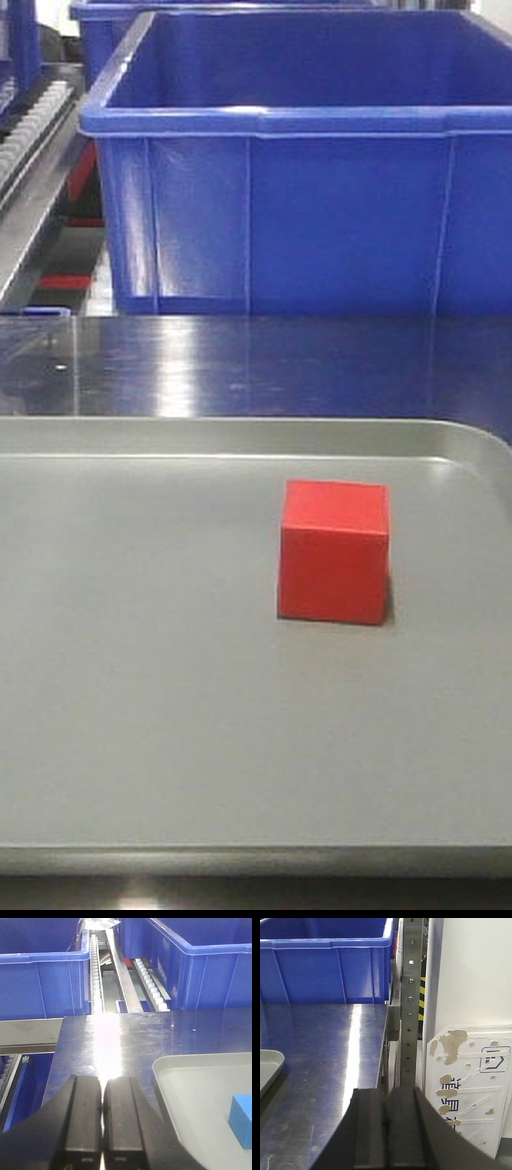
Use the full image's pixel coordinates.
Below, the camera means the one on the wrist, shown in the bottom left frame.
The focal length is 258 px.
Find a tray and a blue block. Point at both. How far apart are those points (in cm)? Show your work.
Tray: pixel (186, 1081), depth ~ 35.1 cm
Blue block: pixel (250, 1120), depth ~ 21.3 cm
Offset in the image plane ~ 0.8 cm
Depth offset = 35.1 - 21.3 = 13.8 cm
Straight-line distance = sqrt(offset in the image plane**2 + depth offset**2) = sqrt(0.8**2 + 13.8**2) = 13.8 cm
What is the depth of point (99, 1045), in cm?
45.8
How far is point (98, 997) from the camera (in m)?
0.75
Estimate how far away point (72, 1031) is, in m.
0.51
